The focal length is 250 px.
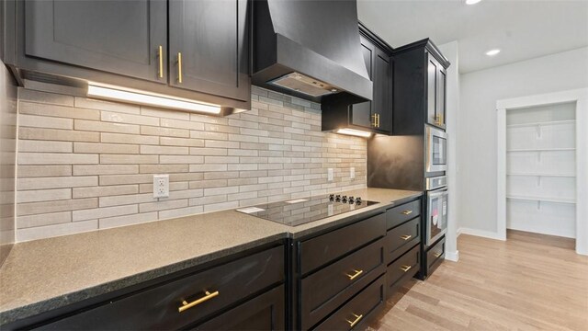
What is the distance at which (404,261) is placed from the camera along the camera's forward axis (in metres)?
2.23

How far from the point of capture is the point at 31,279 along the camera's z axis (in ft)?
2.19

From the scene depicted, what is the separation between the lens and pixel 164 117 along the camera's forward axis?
1341 millimetres

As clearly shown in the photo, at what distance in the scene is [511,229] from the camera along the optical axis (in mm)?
4281

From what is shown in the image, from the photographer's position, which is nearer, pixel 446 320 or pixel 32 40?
pixel 32 40

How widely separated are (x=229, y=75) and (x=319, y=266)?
3.56 feet

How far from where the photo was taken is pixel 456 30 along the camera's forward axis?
2920mm

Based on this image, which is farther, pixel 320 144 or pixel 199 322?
pixel 320 144

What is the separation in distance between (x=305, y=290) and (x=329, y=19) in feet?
5.55

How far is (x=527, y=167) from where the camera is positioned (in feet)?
13.1

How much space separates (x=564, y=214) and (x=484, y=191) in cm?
109

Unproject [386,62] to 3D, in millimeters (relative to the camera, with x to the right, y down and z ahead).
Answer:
(1005, -1125, 2670)

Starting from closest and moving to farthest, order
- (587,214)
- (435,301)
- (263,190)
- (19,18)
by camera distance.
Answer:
(19,18)
(263,190)
(435,301)
(587,214)

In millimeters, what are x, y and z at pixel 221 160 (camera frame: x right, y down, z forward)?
(-469, -33, 1596)

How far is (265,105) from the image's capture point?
6.05ft

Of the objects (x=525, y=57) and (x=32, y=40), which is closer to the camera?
(x=32, y=40)

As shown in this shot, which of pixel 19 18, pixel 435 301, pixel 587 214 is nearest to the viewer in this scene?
pixel 19 18

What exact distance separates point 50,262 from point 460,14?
3.63 metres

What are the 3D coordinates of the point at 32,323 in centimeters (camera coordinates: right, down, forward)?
(-62, 38, 58)

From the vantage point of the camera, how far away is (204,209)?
1.50m

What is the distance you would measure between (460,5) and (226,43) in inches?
98.6

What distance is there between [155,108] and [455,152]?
3.40m

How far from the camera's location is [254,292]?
1.01 m
